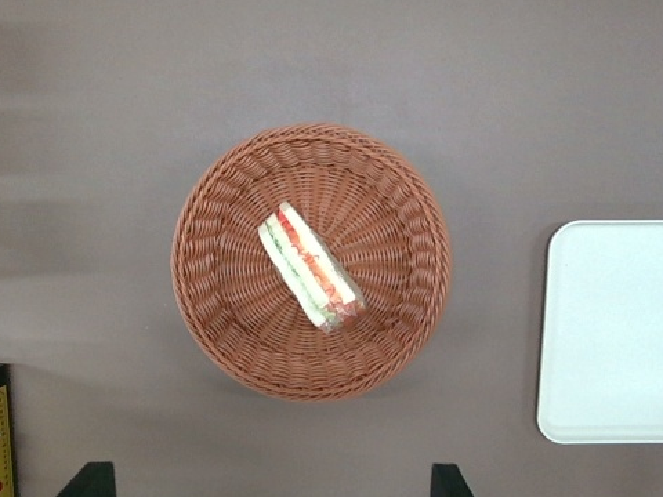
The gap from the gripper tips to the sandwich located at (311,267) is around 37.2 centimeters.
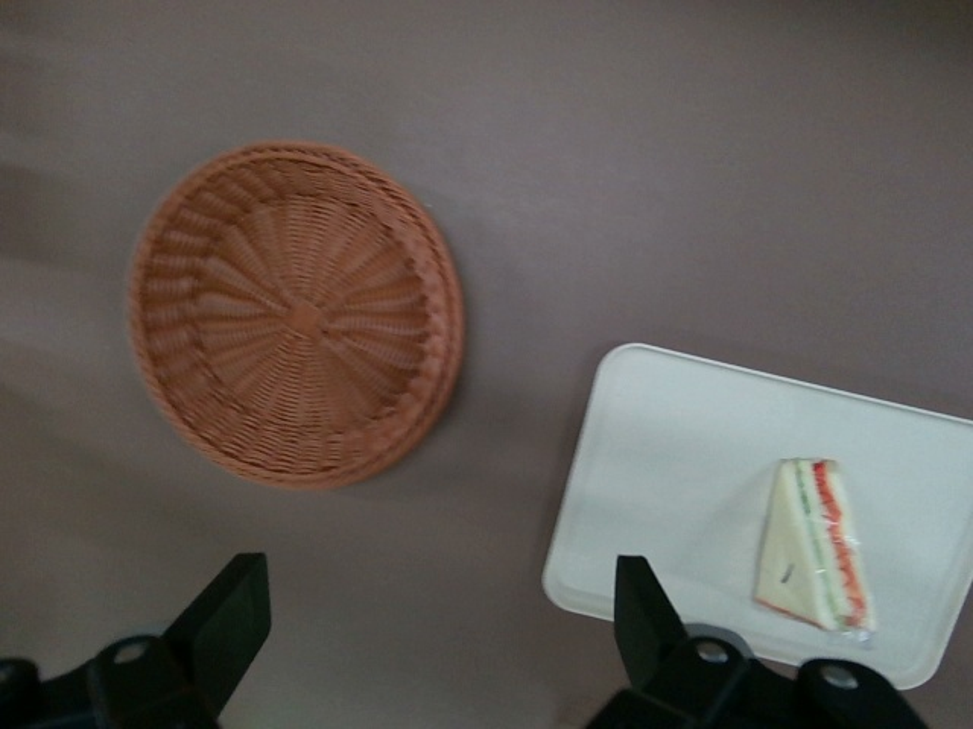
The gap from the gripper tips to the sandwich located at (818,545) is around 44.9 centimeters.
